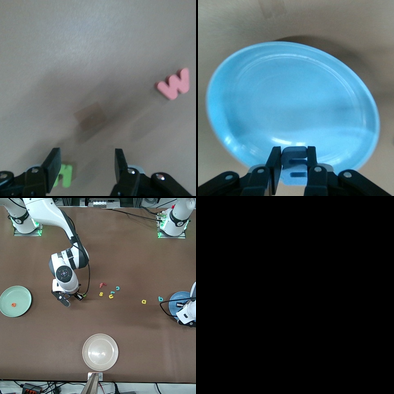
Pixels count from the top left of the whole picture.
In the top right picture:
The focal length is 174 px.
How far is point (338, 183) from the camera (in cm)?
10.9
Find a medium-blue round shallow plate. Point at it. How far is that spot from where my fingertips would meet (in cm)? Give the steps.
Where the fingertips would meet: pixel (294, 156), depth ≈ 16.4 cm
Medium-blue round shallow plate: pixel (295, 102), depth ≈ 20.5 cm
Ahead = object depth − fingertip depth = 20.5 − 16.4 = 4.1 cm
Right of the fingertips ≈ -0.1 cm
Down from the fingertips ≈ -4.8 cm
Straight-line distance = √(ahead² + right² + down²) = √(4.1² + (-0.1)² + (-4.8)²) = 6.3 cm
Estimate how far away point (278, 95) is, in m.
0.203
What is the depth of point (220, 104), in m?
0.205
